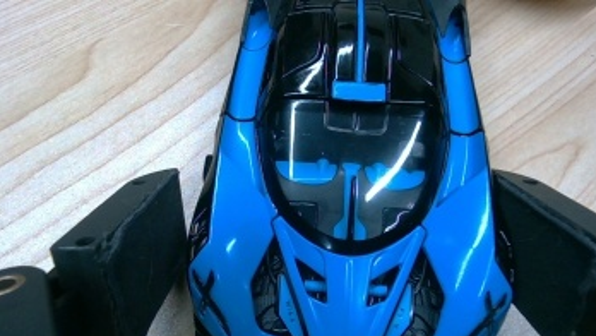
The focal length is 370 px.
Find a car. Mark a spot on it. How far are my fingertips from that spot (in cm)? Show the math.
Where the fingertips would meet: at (323, 189), depth: about 10.8 cm
Car: at (350, 285), depth: about 7.3 cm
Ahead = object depth - fingertip depth = 7.3 - 10.8 = -3.5 cm
Right of the fingertips: about 0.4 cm
Down from the fingertips: about 2.0 cm
Distance = sqrt(ahead^2 + right^2 + down^2) = sqrt((-3.5)^2 + 0.4^2 + 2.0^2) = 4.1 cm
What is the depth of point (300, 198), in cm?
8.0
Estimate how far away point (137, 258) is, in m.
0.068
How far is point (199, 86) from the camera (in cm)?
12.3
